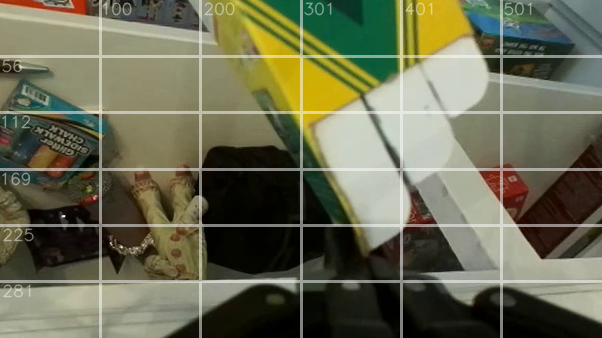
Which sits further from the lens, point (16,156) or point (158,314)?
point (16,156)
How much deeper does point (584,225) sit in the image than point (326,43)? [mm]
710
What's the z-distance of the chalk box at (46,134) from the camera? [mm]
487
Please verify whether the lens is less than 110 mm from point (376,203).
No.
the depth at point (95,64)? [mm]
483
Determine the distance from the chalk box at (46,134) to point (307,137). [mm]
427
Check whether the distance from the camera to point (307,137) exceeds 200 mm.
No.
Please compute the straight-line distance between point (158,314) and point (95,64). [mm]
319
